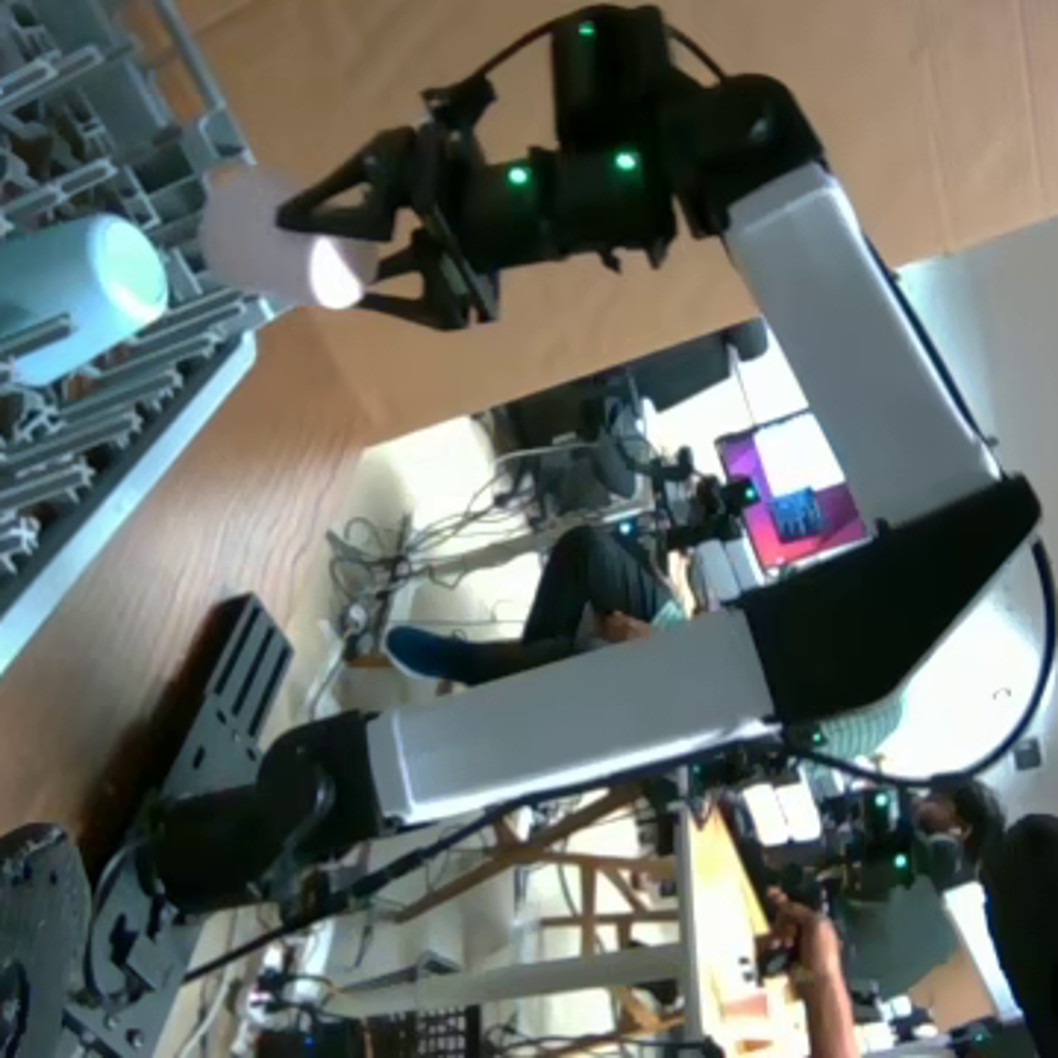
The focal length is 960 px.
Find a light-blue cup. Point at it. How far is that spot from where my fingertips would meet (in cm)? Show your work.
Where the fingertips would meet: pixel (529, 868), depth ≈ 9.5 cm
Light-blue cup: pixel (77, 268), depth ≈ 46.5 cm
Ahead = object depth − fingertip depth = 46.5 − 9.5 = 37.0 cm
Right of the fingertips ≈ -22.5 cm
Down from the fingertips ≈ -16.2 cm
Distance = √(ahead² + right² + down²) = √(37.0² + (-22.5)² + (-16.2)²) = 46.2 cm
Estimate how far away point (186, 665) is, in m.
0.615
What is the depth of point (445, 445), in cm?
325.9
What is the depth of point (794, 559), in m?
2.986
